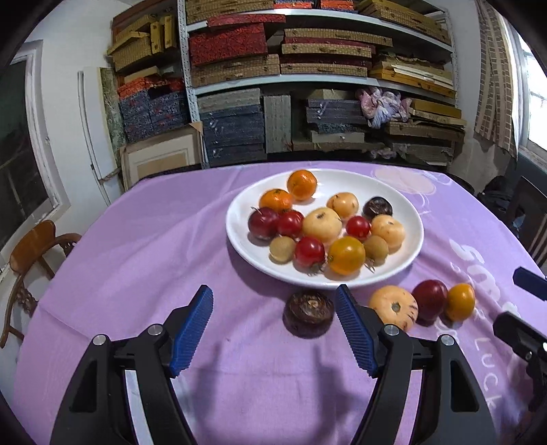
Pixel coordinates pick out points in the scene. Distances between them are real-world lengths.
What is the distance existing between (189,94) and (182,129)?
234 millimetres

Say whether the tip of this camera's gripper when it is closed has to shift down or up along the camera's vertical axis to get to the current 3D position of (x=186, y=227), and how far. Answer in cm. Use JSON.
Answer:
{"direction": "up", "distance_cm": 4.5}

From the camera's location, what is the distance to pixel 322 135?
118.0 centimetres

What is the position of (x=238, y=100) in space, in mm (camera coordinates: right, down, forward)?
(-217, -808, 1084)

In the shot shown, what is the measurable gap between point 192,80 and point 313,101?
29.53 inches

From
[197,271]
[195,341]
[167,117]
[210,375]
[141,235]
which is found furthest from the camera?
[167,117]

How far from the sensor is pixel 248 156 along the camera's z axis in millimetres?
1296

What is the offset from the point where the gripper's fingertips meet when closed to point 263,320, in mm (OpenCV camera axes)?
(-10, 46, 52)

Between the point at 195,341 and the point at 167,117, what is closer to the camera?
the point at 195,341

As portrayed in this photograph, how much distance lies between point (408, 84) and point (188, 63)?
4.443ft

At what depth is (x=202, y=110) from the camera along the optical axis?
1.104m

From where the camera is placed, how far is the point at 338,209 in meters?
0.258

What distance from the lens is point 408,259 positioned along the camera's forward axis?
0.575 ft

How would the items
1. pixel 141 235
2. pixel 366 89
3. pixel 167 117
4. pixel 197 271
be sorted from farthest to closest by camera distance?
1. pixel 167 117
2. pixel 366 89
3. pixel 141 235
4. pixel 197 271

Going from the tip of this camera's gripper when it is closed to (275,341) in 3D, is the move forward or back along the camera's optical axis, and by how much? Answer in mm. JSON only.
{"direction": "forward", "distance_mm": 35}

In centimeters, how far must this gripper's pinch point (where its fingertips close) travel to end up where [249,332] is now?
7.3

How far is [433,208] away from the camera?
1.004ft

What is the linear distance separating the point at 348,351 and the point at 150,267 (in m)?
0.252

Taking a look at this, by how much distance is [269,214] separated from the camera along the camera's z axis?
9.52 inches

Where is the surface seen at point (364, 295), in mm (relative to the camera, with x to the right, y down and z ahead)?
(91, 62, 193)

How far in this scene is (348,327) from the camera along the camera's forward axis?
0.091 m

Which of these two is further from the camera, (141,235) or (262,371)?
(141,235)

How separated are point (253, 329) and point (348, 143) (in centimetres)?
131.2

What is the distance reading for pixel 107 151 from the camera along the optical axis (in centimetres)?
103.3

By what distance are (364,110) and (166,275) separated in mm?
1326

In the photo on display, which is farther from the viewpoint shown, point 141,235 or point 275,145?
point 275,145

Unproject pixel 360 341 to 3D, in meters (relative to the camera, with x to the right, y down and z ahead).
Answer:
(0.036, 0.045, 0.075)
